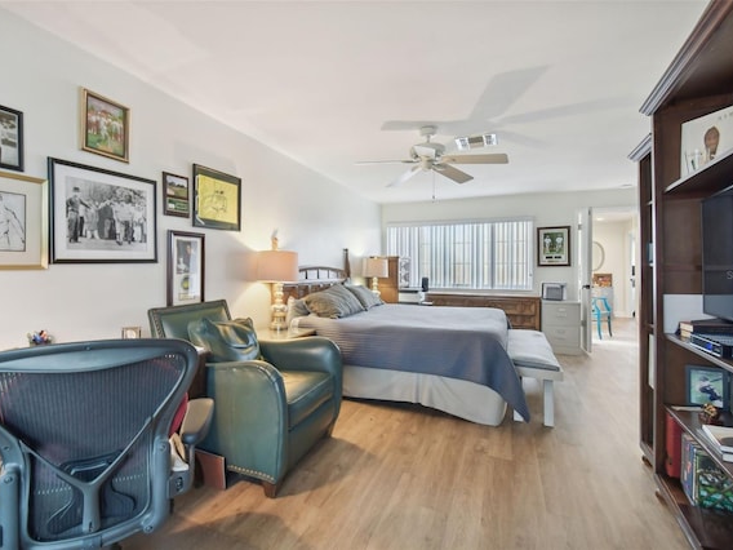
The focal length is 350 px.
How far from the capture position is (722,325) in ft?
5.17

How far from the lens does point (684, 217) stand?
73.6 inches

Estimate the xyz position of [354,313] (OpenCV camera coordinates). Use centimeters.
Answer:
(-14, 41, 382)

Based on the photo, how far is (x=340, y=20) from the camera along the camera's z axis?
1738mm

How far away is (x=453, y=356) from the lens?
288 centimetres

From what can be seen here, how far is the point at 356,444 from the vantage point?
2.46 metres

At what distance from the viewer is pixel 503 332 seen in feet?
10.5

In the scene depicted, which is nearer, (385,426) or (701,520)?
(701,520)

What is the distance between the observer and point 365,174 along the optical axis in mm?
4602

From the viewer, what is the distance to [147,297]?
233 centimetres

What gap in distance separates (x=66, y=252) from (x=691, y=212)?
3.32 meters

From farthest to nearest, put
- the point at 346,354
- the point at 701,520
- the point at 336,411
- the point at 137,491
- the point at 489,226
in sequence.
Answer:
the point at 489,226
the point at 346,354
the point at 336,411
the point at 701,520
the point at 137,491

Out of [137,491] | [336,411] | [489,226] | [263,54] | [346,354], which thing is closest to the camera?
[137,491]

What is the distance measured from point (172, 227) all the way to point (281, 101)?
1217 mm

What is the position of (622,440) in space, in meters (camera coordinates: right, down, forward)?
(1.82, 1.18, 2.54)

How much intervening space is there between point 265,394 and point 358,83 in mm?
1996

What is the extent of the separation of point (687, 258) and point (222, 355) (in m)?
2.57

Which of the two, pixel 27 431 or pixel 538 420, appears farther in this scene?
pixel 538 420

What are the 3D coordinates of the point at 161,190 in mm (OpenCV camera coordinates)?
(-1428, -589, 2434)

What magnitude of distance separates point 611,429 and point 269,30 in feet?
11.6

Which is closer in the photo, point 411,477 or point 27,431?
point 27,431

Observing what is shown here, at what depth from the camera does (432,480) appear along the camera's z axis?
2049mm

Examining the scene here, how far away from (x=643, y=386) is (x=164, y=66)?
354 centimetres
